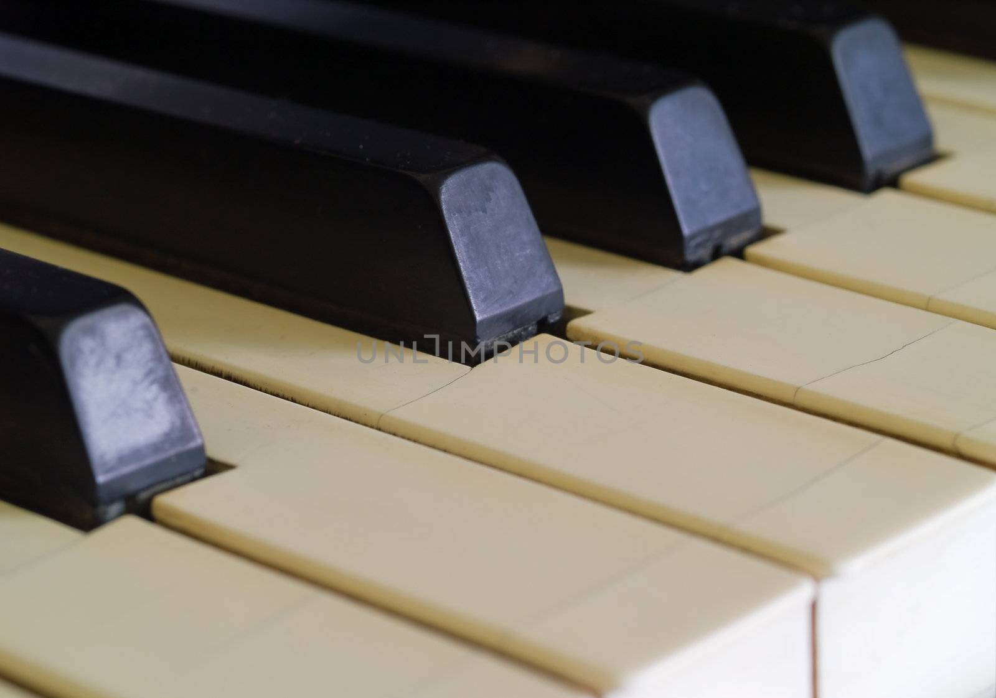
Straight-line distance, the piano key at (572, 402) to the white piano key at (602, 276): 2 centimeters.
